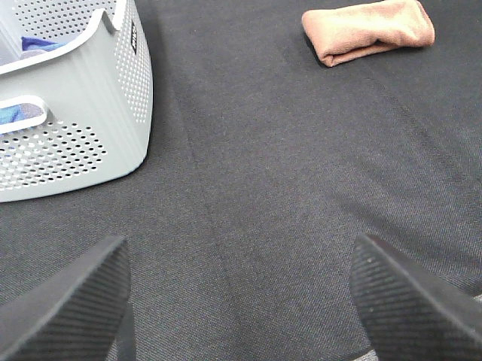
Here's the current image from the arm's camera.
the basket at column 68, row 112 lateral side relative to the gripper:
left
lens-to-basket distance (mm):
362
